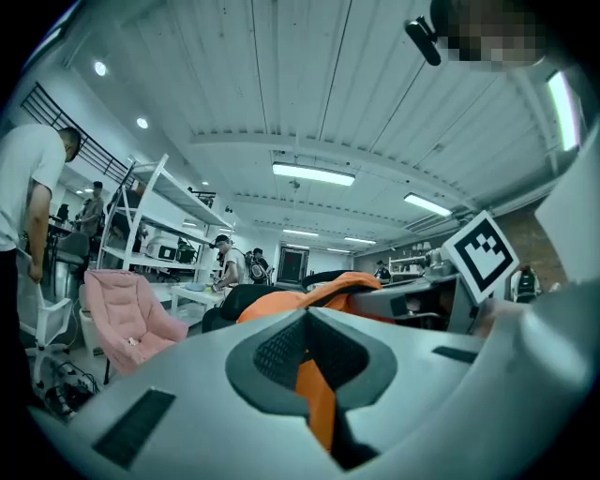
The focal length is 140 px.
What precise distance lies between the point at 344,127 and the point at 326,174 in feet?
2.167

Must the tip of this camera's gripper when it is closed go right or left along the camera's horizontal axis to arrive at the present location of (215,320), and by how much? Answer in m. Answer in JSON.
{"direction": "left", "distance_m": 0.383}

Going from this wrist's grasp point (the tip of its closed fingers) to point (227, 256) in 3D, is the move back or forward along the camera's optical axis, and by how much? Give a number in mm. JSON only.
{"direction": "forward", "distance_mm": 1462}

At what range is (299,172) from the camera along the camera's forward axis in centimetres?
188.8

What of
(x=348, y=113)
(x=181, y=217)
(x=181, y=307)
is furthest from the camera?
(x=181, y=217)

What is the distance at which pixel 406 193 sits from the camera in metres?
2.363

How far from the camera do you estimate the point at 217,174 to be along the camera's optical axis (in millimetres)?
2538

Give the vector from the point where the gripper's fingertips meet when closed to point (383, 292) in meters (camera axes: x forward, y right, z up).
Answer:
(0.026, 0.081, -0.005)

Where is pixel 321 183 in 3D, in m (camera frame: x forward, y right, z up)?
(2.630, 0.384, 1.081)

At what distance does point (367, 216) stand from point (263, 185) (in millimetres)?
2723

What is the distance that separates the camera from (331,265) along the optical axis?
5054 mm

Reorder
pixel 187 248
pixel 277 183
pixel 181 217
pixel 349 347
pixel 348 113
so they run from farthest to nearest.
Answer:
pixel 181 217
pixel 277 183
pixel 187 248
pixel 348 113
pixel 349 347

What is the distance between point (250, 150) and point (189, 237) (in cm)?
162.3

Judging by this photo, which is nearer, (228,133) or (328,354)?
(328,354)

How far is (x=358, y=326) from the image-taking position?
0.073 meters

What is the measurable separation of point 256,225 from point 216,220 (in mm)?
2379

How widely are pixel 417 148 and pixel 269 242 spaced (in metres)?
4.643

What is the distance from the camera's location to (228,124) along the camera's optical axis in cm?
148.7

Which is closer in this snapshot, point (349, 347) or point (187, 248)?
point (349, 347)

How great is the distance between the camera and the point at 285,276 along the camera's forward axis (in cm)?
532.6

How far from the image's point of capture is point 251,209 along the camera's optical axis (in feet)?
13.091

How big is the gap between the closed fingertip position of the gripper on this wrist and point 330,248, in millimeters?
4784

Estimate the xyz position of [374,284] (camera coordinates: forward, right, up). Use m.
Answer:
(0.169, 0.096, -0.060)

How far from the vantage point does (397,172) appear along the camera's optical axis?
5.581 ft

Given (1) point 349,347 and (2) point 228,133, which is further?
(2) point 228,133

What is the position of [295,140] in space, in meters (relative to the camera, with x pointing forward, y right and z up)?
(1.558, -0.068, 1.232)

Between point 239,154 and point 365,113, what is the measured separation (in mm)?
1947
